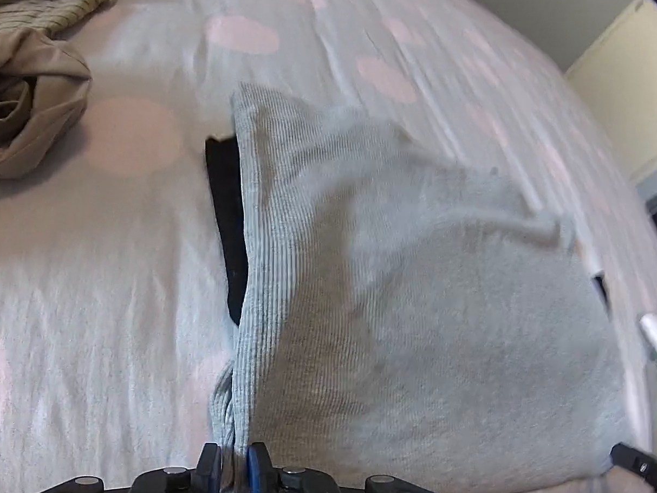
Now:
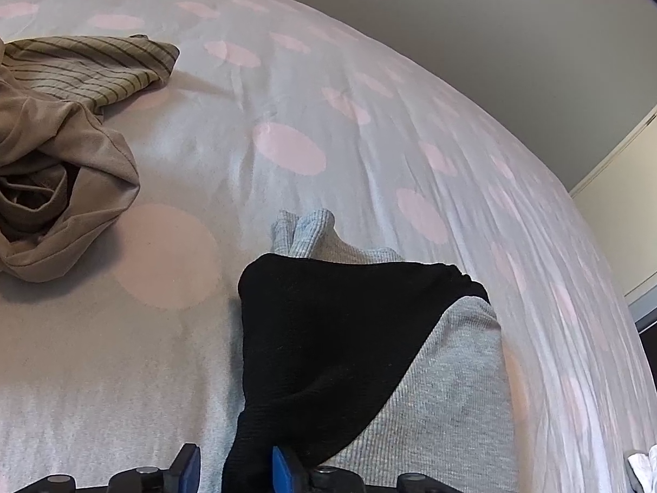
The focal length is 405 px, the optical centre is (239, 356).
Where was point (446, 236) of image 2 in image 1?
[414, 97]
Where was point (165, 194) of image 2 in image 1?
[124, 88]
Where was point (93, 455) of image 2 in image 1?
[77, 303]
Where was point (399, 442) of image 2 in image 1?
moved
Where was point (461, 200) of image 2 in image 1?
[429, 66]
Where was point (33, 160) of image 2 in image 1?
out of view
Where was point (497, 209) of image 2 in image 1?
[472, 75]
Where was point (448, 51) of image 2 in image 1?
out of view
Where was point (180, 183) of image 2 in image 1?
[137, 77]
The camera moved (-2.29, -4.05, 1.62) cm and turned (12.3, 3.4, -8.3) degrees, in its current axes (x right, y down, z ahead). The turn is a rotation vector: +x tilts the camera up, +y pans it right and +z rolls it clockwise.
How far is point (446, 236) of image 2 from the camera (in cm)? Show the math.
Same point in image 1: (414, 97)
Lens distortion: too large to triangulate
Estimated depth ≈ 35.8 cm
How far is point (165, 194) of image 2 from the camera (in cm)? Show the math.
Same point in image 1: (124, 88)
Lens distortion: too large to triangulate
Estimated depth ≈ 24.5 cm
